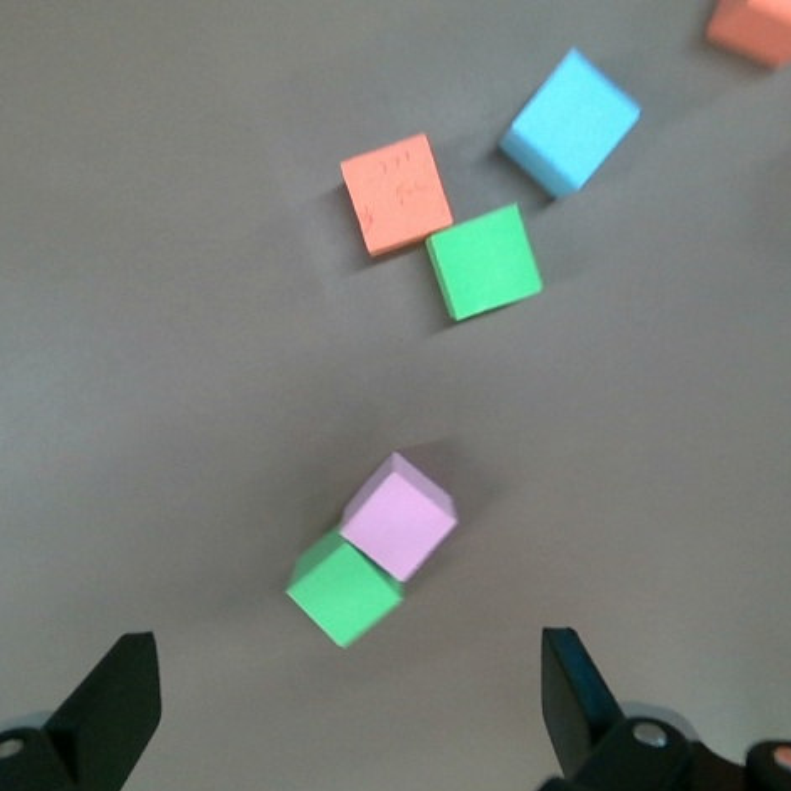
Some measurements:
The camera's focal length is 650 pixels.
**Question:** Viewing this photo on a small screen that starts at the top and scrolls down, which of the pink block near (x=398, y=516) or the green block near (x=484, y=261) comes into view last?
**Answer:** the pink block

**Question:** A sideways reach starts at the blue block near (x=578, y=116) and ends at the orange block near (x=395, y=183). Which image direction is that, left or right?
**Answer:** left

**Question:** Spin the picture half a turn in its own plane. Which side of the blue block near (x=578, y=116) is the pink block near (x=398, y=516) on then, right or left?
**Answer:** right

